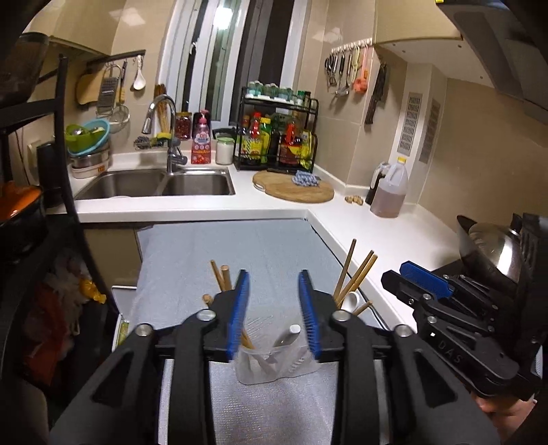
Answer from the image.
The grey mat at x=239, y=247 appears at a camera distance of 0.552 m.
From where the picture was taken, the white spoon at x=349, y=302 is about 0.231 m away.
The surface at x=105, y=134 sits 0.692 m from the camera.
